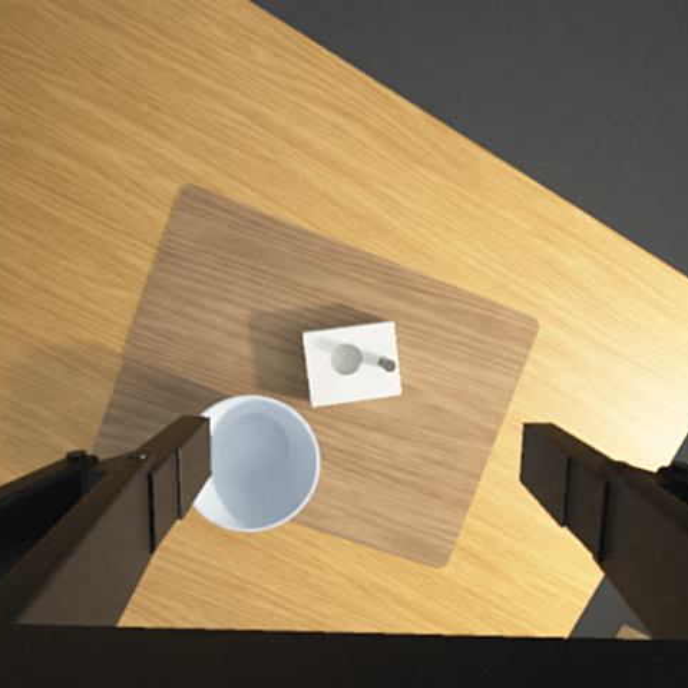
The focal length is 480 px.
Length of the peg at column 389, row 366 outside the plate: 26 mm
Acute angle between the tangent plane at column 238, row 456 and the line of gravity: 90°
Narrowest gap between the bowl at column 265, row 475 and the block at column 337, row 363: 21 mm
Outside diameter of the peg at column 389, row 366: 12 mm
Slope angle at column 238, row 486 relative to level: 59°
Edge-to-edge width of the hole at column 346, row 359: 31 mm
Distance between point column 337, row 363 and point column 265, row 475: 130 mm
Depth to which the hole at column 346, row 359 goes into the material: 15 mm
